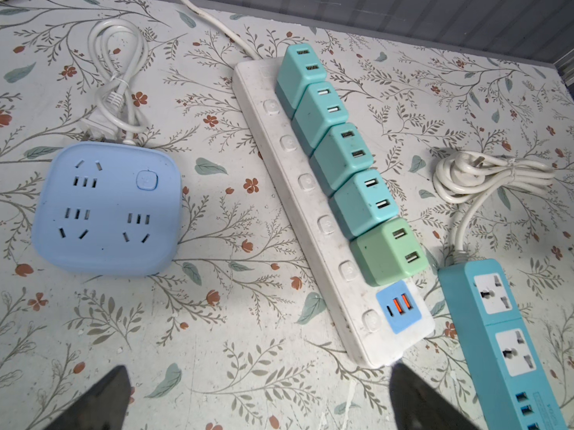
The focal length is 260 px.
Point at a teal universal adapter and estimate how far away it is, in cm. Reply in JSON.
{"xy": [524, 420], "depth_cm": 22.0}
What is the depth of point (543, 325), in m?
0.293
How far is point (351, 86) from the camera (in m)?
0.349
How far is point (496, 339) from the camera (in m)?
0.238
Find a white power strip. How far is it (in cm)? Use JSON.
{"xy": [374, 345], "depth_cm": 21.2}
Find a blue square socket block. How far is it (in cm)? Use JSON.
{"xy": [364, 205], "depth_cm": 20.4}
